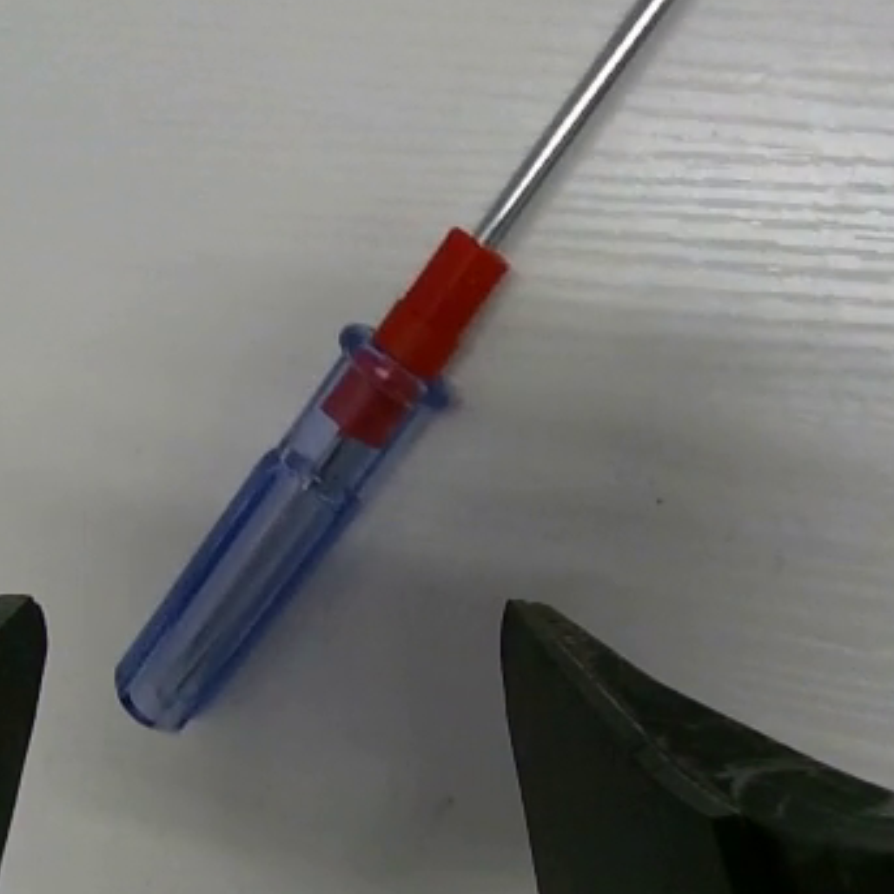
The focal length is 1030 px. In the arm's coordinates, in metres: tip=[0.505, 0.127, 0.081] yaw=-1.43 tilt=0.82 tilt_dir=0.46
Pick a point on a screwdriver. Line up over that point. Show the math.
Screwdriver: at (290, 512)
Going straight down, the gripper lands at: (381, 556)
Offset right in the picture ≈ -0.015 m
Offset up in the picture ≈ 0.010 m
Picture right, in the arm's axes = (cos(yaw), sin(yaw)) = (cos(-1.43), sin(-1.43)) = (0.140, -0.990)
Picture up, in the arm's axes = (-sin(yaw), cos(yaw)) = (0.990, 0.140)
Move = offset right × picture right + offset up × picture up = -0.015 × (0.140, -0.990) + 0.010 × (0.990, 0.140) = (0.008, 0.016) m
Target = tip + move = (0.505, 0.127) + (0.008, 0.016) = (0.513, 0.143) m
Length of the move = √(0.008² + 0.016²) = 0.018 m
Lined up before the move (within 0.02 m)? 0.018 < 0.02, so yes
